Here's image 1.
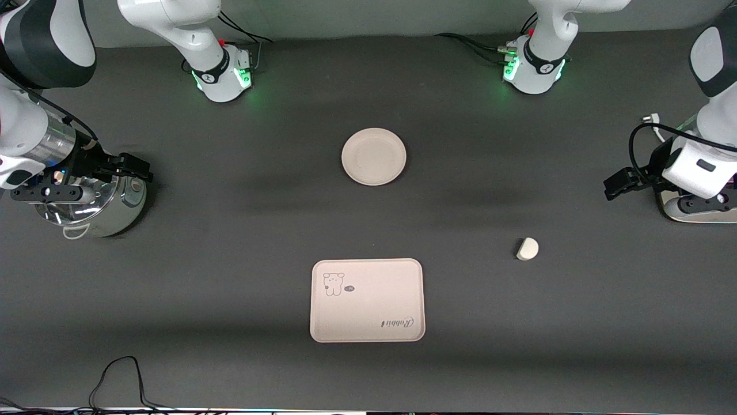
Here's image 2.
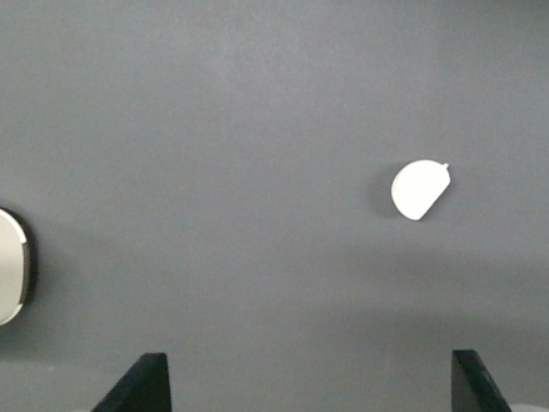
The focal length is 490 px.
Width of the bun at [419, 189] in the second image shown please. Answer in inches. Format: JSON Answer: {"answer_in": 2.5}
